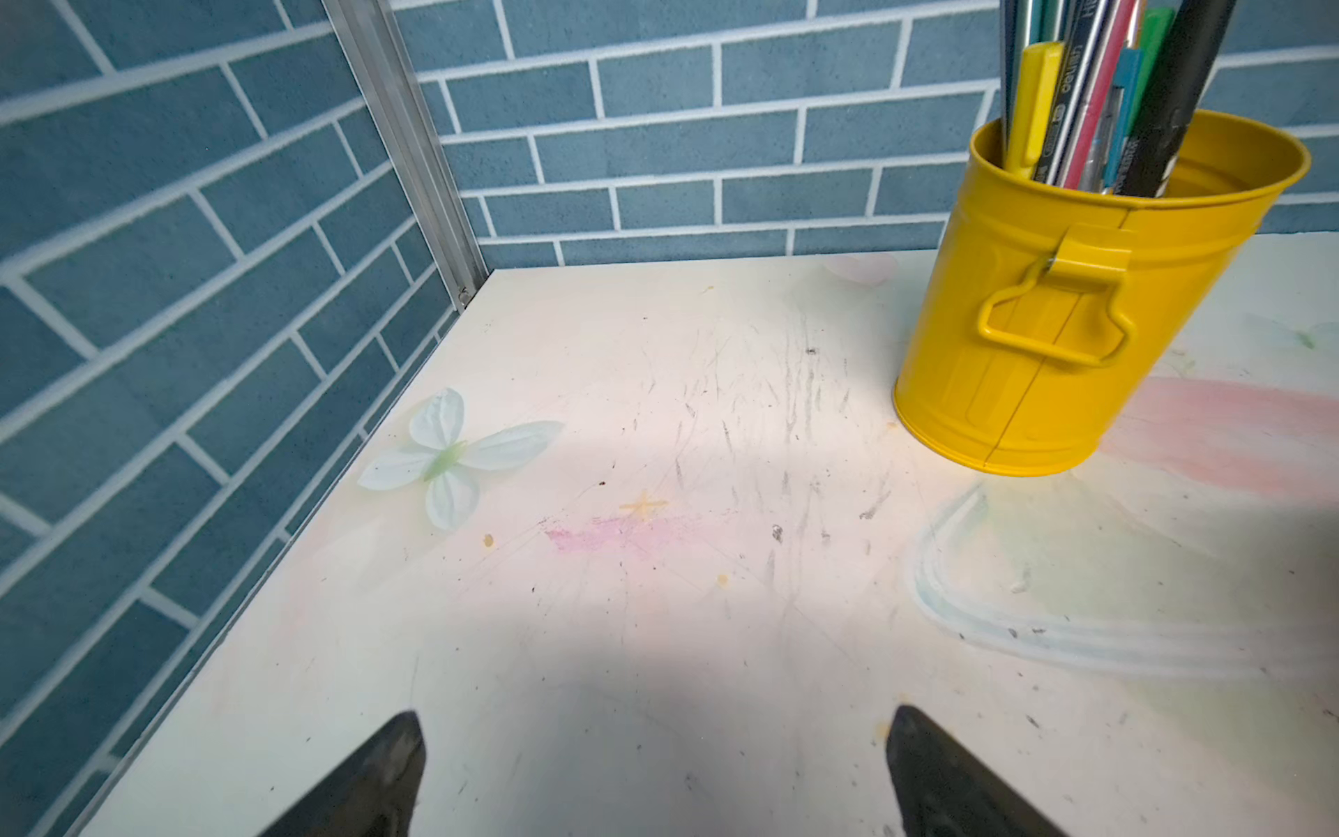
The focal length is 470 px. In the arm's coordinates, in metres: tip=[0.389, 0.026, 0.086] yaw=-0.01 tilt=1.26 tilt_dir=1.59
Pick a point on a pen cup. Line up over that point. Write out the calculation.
Pen cup: at (1071, 280)
Where the gripper would land: (679, 805)
Gap right in the picture ≈ 0.142 m
Gap up in the picture ≈ 0.116 m
Picture right, in the arm's axes = (cos(yaw), sin(yaw)) = (cos(-0.01), sin(-0.01)) = (1.000, -0.010)
Picture up, in the arm's axes = (-sin(yaw), cos(yaw)) = (0.010, 1.000)
Move = gap right × picture right + gap up × picture up = 0.142 × (1.000, -0.010) + 0.116 × (0.010, 1.000) = (0.143, 0.115) m
New position = tip + move = (0.389, 0.026) + (0.143, 0.115) = (0.532, 0.141) m
Distance to move = √(0.143² + 0.115²) = 0.184 m
Already lined up (within 0.02 m)? 0.184 ≥ 0.02, so no
